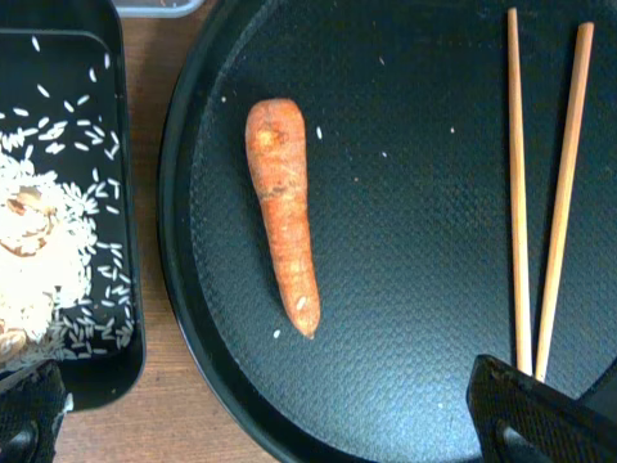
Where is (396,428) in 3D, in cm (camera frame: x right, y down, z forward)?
(5.4, 12.4, 26.6)

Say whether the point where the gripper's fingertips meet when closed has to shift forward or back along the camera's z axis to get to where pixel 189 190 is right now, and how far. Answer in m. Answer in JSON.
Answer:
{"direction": "forward", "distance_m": 0.124}

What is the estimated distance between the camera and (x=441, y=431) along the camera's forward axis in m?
0.275

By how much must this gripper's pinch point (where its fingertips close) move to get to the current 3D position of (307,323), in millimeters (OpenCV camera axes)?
(9, 17, 136)

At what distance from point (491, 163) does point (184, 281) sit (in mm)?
200

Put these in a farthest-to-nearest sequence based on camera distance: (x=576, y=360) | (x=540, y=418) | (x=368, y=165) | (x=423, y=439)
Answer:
(x=576, y=360) > (x=423, y=439) > (x=368, y=165) > (x=540, y=418)

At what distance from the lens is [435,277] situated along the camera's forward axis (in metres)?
0.265

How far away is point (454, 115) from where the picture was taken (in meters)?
0.262

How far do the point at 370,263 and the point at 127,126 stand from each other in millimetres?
153

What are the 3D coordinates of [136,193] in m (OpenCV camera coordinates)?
(-0.092, -0.020, 0.215)

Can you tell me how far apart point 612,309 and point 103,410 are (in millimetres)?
337

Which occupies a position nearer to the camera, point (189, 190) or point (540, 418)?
point (540, 418)

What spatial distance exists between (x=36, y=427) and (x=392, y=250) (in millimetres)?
207

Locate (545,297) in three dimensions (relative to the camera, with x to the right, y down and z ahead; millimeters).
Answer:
(156, 44, 289)

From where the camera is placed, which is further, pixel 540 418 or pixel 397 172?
pixel 397 172

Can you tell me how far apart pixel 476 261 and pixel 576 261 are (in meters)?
0.077

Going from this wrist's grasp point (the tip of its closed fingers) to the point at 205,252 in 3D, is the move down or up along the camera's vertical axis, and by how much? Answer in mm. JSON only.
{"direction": "up", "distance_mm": 23}

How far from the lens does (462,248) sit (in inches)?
10.61

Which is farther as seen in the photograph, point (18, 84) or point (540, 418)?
point (18, 84)

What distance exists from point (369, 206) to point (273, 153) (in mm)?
76

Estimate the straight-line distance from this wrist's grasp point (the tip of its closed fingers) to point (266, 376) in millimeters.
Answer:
153

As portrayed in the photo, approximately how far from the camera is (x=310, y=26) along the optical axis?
0.232 m

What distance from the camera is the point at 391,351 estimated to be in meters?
0.261

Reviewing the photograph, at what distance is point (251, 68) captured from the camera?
0.224m

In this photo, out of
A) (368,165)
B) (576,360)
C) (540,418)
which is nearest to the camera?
(540,418)

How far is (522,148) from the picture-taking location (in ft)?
0.901

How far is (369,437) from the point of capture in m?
0.261
